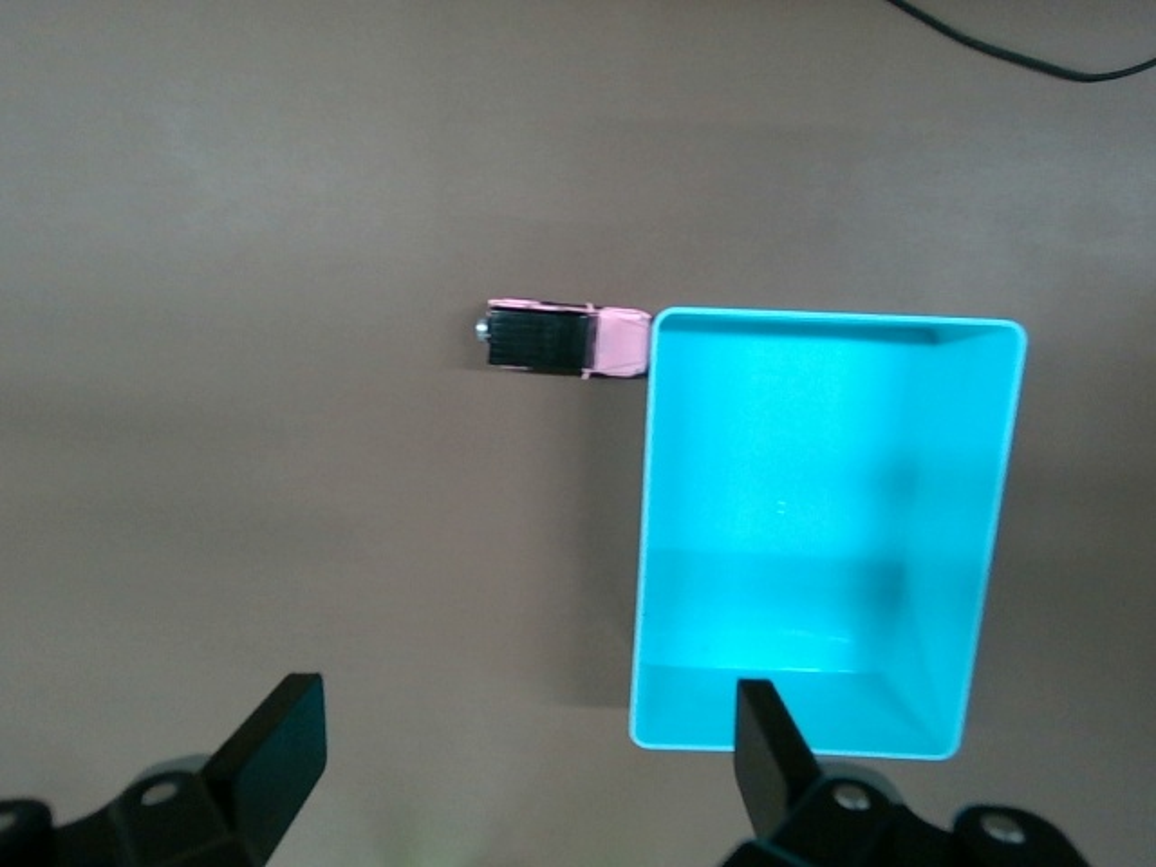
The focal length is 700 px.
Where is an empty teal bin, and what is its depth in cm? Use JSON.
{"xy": [813, 524], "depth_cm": 57.9}
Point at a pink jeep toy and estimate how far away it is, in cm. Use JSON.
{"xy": [560, 340], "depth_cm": 51.6}
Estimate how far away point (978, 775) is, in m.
0.619
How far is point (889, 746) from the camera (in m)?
0.513
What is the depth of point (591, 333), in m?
0.513
